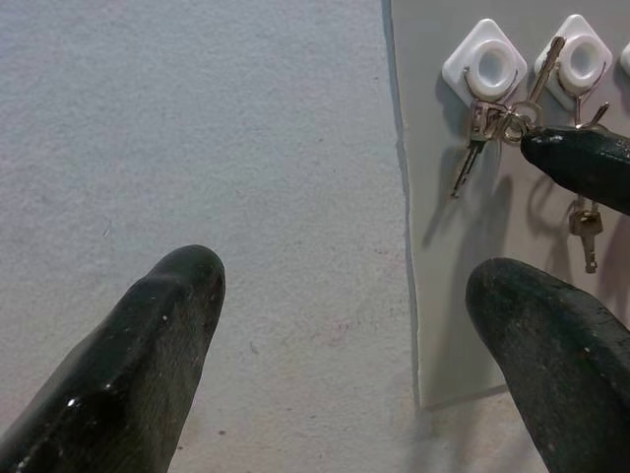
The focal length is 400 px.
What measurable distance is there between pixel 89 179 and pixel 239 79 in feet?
0.299

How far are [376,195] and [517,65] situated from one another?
11.2cm

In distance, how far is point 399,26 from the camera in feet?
0.730

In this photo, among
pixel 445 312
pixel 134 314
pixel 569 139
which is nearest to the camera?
pixel 134 314

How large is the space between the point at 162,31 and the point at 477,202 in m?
0.203

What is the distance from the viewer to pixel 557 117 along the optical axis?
0.822ft

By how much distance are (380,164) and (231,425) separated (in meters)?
0.184

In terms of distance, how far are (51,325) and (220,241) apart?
0.095 meters

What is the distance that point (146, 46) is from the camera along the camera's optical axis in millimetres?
195

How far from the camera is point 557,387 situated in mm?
69

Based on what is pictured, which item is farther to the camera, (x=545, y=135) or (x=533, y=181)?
(x=533, y=181)

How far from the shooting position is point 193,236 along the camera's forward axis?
0.218m

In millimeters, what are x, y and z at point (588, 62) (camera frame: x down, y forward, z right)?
(-105, 242, 165)

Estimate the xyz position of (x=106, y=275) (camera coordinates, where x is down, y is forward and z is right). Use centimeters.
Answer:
(2.1, 20.9, -11.0)

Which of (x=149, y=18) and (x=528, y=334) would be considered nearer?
(x=528, y=334)

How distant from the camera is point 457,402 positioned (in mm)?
295

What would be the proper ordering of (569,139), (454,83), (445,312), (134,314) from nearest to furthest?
(134,314)
(569,139)
(454,83)
(445,312)

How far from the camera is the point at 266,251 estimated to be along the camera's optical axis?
0.756 ft

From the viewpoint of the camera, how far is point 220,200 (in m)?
0.218

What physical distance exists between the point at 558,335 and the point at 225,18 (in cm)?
20.4

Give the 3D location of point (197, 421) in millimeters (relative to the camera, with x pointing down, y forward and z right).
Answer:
(112, 243, -72)

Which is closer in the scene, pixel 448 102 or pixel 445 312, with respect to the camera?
pixel 448 102

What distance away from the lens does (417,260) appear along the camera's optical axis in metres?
0.255
